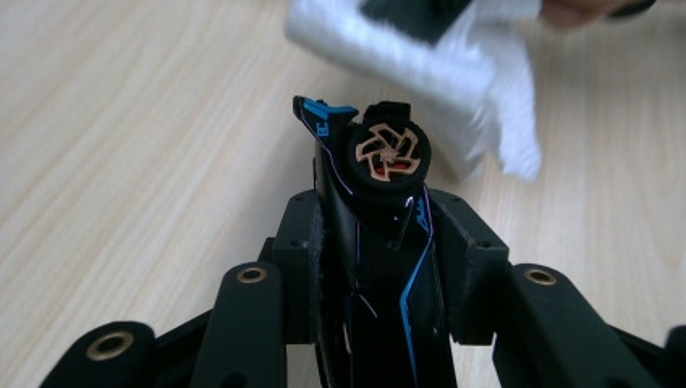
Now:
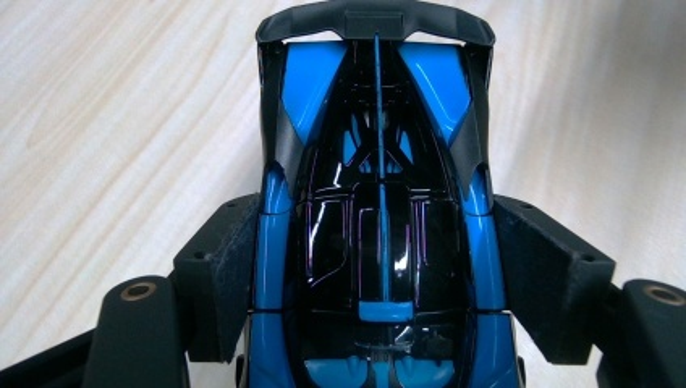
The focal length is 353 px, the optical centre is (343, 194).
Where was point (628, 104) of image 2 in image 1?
hidden
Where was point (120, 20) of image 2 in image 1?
[45, 51]
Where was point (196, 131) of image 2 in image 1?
[117, 132]
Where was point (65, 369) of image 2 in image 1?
on the gripper
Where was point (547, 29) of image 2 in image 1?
hidden
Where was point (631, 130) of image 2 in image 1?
hidden
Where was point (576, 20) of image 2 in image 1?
hidden
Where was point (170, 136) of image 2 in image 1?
[93, 139]
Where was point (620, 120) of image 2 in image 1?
hidden
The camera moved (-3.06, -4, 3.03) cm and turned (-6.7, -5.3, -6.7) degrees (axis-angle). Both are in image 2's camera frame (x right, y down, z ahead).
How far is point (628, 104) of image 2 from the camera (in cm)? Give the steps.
Same point in image 1: hidden, so can't triangulate
Depth by eye ≈ 15.8 cm
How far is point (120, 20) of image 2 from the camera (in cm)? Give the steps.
Same point in image 1: (45, 51)
Lens distortion: small
Without the rotation = (45, 51) rotated by (6.7, 5.3, 6.7) degrees = (102, -20)
Shift in y = -20 − 20 = -40 px
Pixels from centre = -20 − 194 = -214 px
Depth = (focal length × move down − pixels from centre × move ahead) ÷ shift = (353 × (-4) − (-214) × 3.03) ÷ (-40) = (-1412 − (-648.42)) ÷ (-40) = -763.58 ÷ (-40) = 19.1 cm
